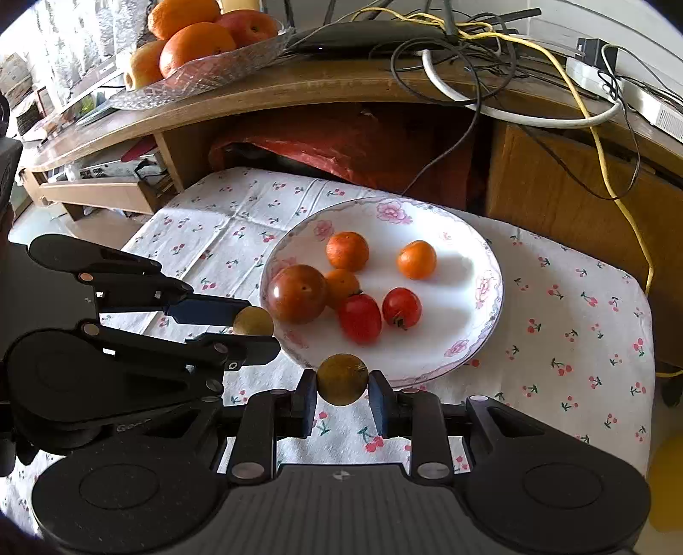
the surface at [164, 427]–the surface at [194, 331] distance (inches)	8.1
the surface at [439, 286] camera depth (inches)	9.7
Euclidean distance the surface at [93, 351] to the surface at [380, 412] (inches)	4.2
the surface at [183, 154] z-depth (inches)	14.6
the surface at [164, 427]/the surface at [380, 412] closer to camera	surface at [164, 427]
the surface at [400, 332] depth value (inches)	9.0
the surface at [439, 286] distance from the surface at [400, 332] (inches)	2.1
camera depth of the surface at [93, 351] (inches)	3.5
